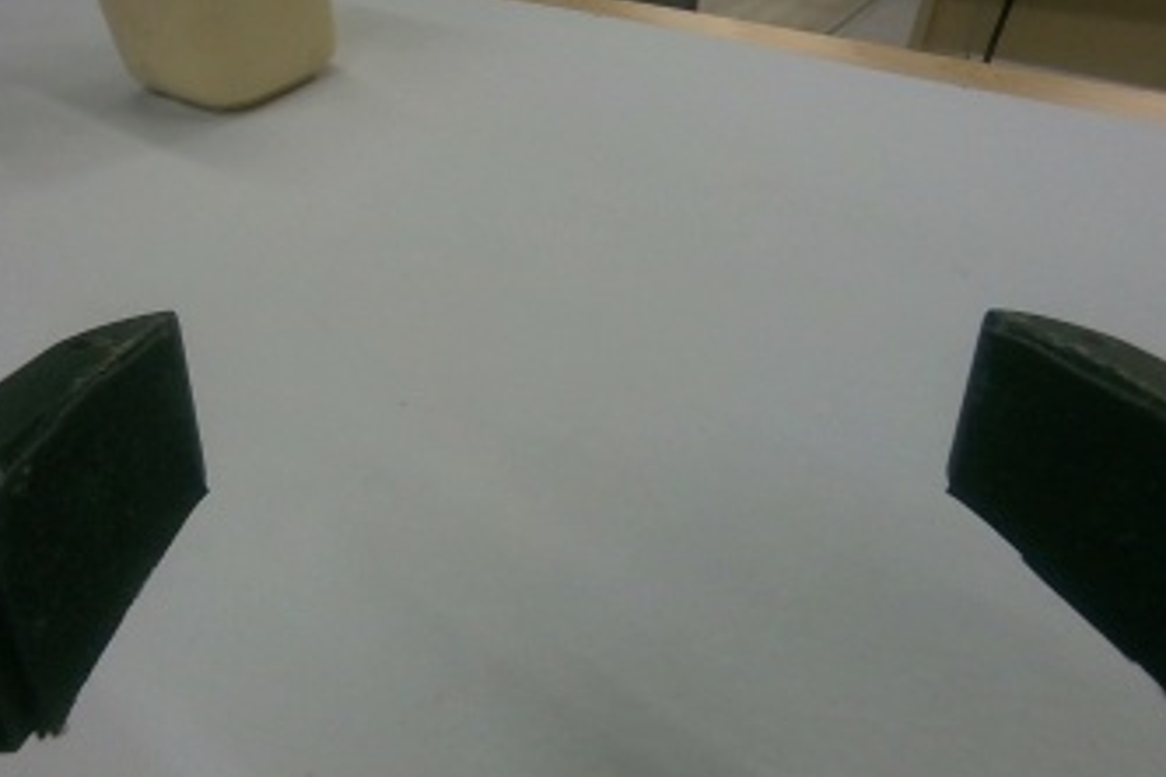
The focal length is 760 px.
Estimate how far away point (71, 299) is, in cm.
24.5
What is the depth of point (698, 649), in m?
0.149
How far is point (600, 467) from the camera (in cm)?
18.6
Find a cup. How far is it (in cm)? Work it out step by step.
Location: (215, 8)
Edge pixels: (106, 24), (330, 24)
Apparent size = 330 − 106 = 224 px
True size ≈ 10.0 cm
Distance = focal length × true size / apparent size = 760 × 10.0 / 224 = 33.9 cm
